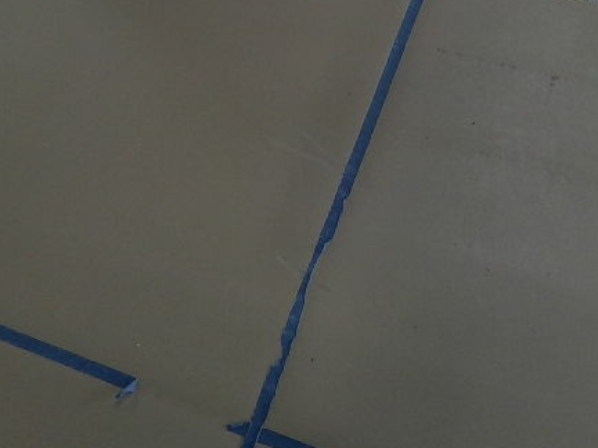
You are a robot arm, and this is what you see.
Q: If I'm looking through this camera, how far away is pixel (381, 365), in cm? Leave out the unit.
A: 43.5
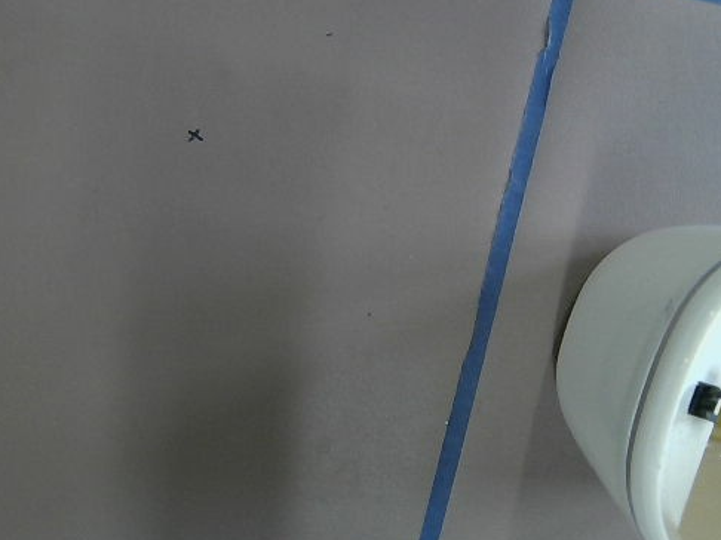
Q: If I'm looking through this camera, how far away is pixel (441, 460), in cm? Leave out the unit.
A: 36.9
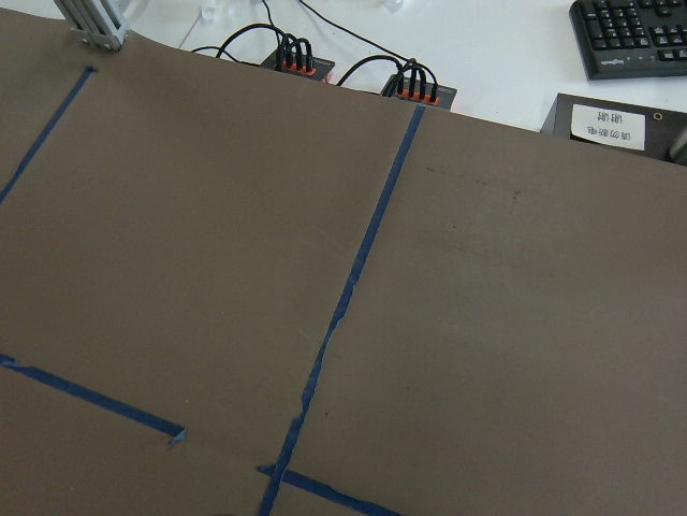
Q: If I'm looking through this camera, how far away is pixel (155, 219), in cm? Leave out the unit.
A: 51.7
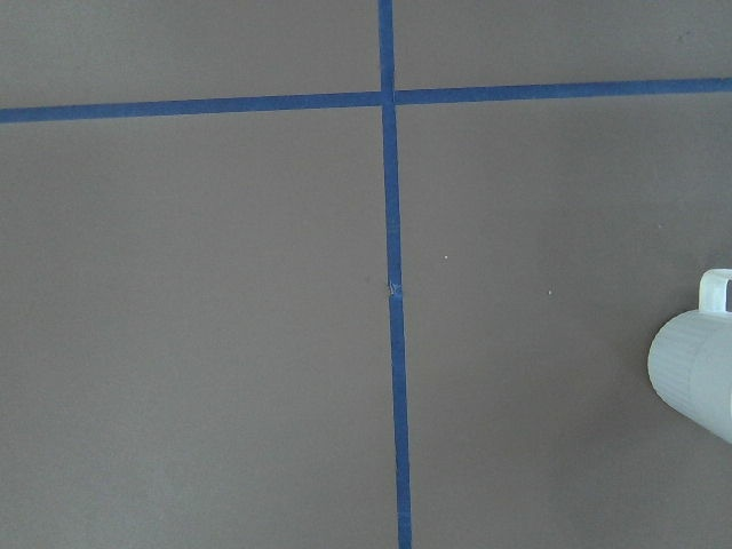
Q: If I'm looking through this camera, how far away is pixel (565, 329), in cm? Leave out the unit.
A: 38.3
